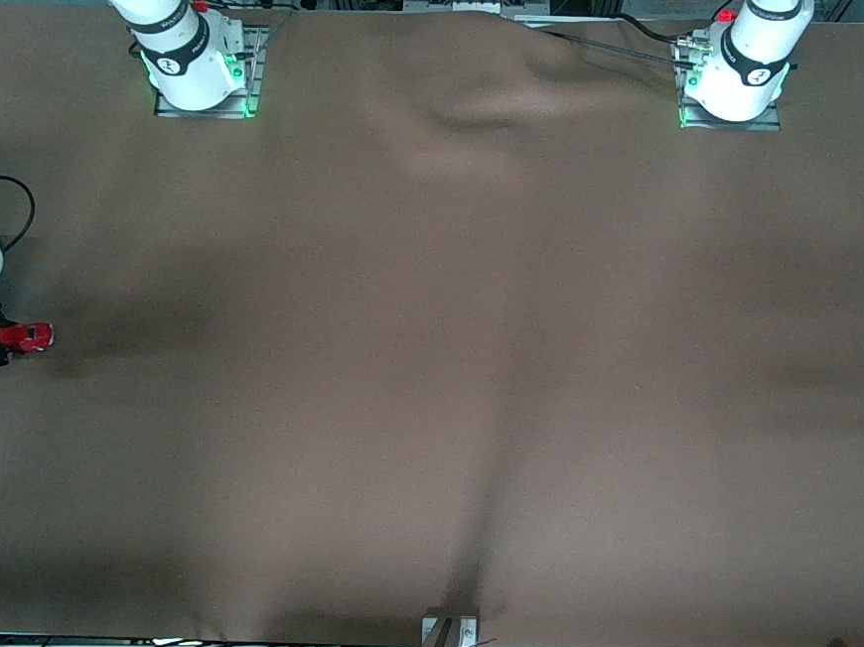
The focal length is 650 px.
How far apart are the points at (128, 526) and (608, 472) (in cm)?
75.6
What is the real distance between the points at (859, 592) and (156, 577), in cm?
106.6
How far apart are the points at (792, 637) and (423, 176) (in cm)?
96.8
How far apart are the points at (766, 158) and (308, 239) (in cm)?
86.6
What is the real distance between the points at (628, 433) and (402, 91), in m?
0.766
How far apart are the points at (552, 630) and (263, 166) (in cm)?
94.8
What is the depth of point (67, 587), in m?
0.980
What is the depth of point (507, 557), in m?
0.996
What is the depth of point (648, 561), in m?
0.995
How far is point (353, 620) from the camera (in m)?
0.966
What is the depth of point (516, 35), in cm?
126.3
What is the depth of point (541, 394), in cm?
107.8
